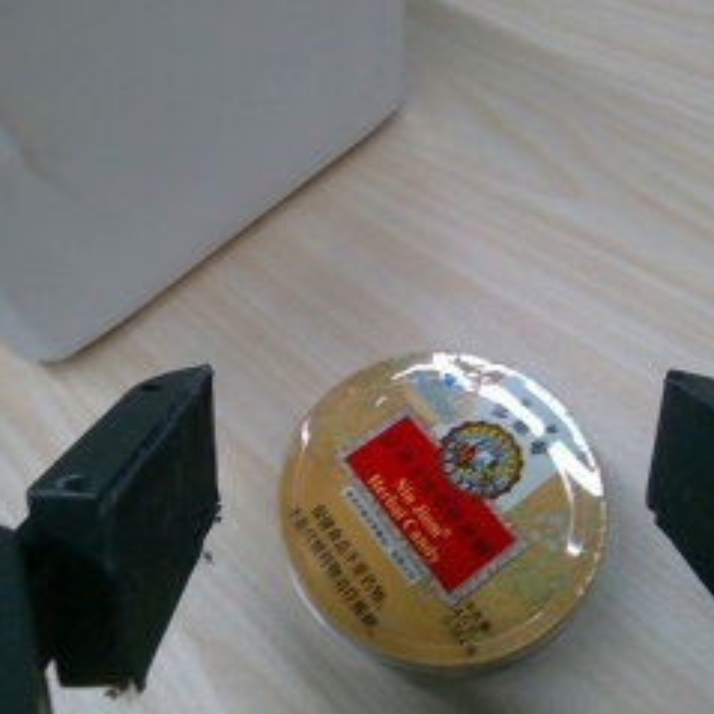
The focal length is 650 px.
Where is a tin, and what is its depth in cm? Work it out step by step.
Position in the image: (440, 497)
Edges: (282, 515), (604, 515)
Span in the image = 604 - 282 = 322 px
Physical span ≈ 6.6 cm
Distance = focal length · physical span / span in the image = 650 · 6.6 / 322 = 13.3 cm
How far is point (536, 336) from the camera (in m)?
0.185
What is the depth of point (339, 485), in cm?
13.9
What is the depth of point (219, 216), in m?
0.196
